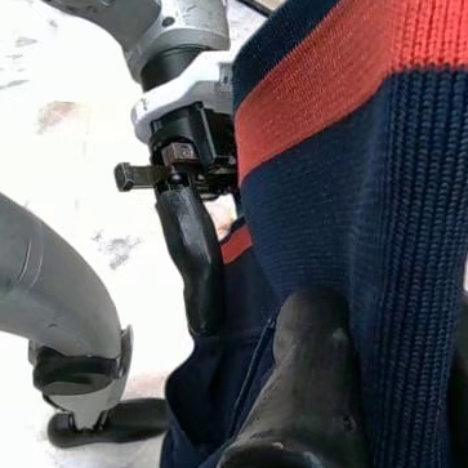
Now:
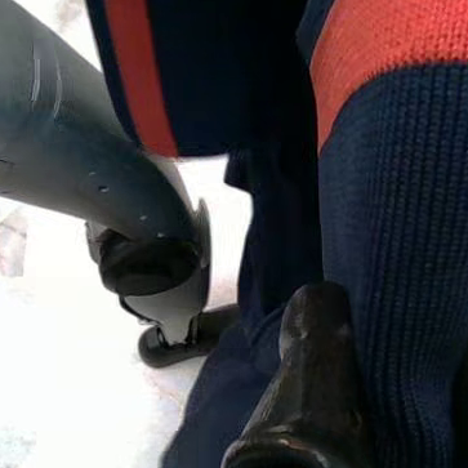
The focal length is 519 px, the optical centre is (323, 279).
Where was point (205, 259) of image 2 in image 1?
[124, 369]
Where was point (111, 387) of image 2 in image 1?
[13, 461]
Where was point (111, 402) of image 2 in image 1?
out of view
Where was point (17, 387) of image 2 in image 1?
out of view
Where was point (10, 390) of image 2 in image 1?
out of view
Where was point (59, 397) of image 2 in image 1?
out of view
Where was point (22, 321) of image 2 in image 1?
out of view
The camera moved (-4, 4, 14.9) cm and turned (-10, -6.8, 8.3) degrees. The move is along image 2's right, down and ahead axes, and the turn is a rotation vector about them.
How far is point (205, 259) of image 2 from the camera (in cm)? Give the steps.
In image 1: (124, 369)
Lens distortion: small
Corrected for the turn = (124, 369) rotated by (10, 6.8, -8.3) degrees = (202, 298)
Parallax in y = 298 − 259 = 39 px
Pixels from centre = 298 − 279 = 19 px
Depth = (focal length × move down − pixels from centre × move ahead) ÷ parallax = (519 × 4 − 19 × 14.9) ÷ 39 = (2076 − 283.1) ÷ 39 = 1792.9 ÷ 39 = 46.0 cm
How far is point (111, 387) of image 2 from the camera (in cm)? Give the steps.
In image 1: (13, 461)
Lens distortion: small
Corrected for the turn = (13, 461) rotated by (10, 6.8, -8.3) degrees = (123, 391)
Parallax in x = 123 − 111 = 12 px
Pixels from centre = 123 − 323 = -200 px
Depth = (focal length × move right − pixels from centre × move ahead) ÷ parallax = (519 × (-4) − (-200) × 14.9) ÷ 12 = (-2076 − (-2980)) ÷ 12 = 904 ÷ 12 = 75.3 cm
